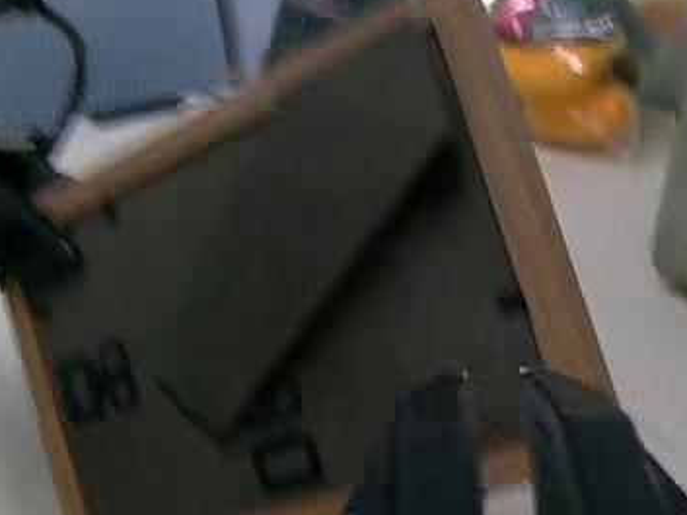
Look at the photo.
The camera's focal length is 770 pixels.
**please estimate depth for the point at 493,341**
Roughly 17.7 cm.

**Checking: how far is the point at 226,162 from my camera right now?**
Roughly 22.0 cm.

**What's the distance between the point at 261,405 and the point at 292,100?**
Roughly 8.3 cm.

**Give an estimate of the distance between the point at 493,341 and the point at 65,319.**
Roughly 13.9 cm.

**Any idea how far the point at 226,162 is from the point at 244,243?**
Roughly 2.4 cm.

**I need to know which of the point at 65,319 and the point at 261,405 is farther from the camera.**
The point at 65,319.

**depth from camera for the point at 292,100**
Roughly 21.0 cm.

